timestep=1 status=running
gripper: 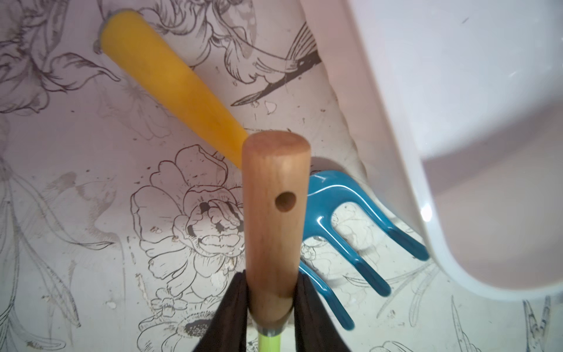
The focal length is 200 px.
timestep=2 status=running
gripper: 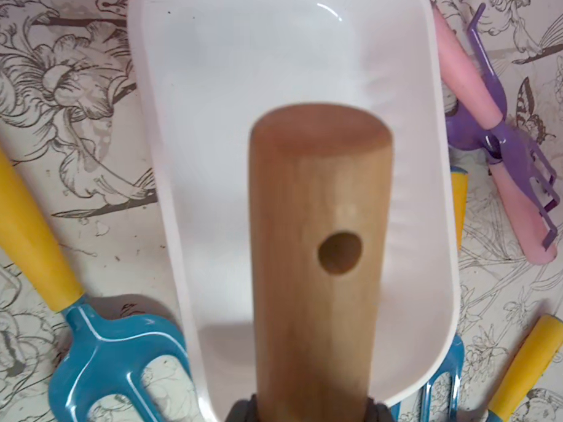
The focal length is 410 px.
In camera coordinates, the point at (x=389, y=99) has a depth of 10 inches.
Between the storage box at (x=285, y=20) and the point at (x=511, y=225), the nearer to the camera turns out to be the storage box at (x=285, y=20).
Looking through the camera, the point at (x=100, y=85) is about 9 inches away.
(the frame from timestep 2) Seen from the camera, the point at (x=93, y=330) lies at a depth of 9 inches.
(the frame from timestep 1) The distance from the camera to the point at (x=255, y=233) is 3 inches.
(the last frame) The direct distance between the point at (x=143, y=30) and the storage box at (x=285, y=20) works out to 4 inches.
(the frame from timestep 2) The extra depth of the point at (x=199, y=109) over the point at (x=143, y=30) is 3 inches.
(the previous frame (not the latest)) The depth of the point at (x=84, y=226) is 5 inches.
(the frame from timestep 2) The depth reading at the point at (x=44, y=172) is 9 inches.
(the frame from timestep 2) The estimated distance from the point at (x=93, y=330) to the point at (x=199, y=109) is 5 inches.
